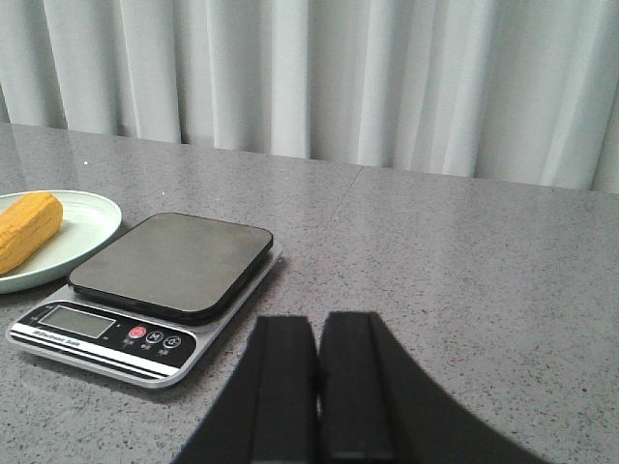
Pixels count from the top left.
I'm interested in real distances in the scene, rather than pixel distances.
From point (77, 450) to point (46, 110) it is 31 in.
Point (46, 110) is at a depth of 35 in.
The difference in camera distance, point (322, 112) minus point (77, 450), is 19 in.
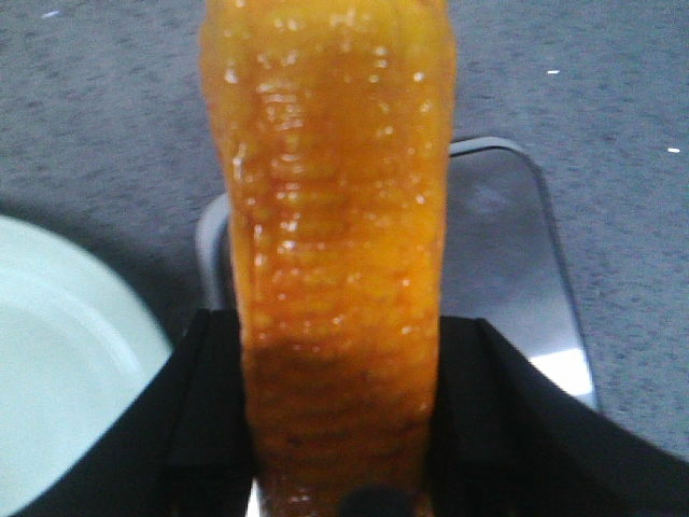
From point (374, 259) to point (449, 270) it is 5 in.
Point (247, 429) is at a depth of 3 in.
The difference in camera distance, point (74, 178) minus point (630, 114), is -2 in.
